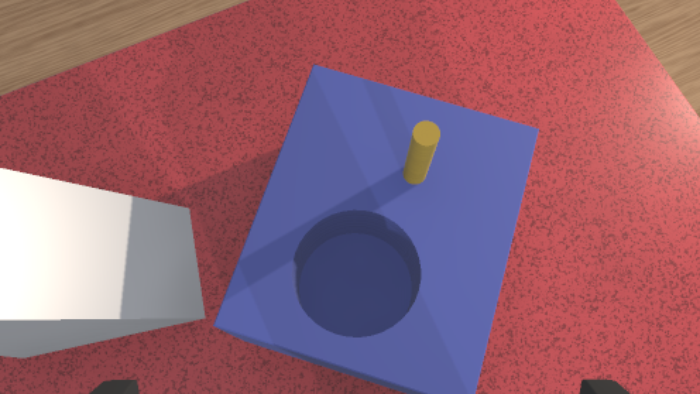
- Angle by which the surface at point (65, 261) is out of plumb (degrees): 31°
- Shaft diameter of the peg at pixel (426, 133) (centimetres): 1 centimetre
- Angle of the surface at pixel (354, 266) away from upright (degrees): 90°
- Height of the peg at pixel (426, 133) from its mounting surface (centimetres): 4 centimetres
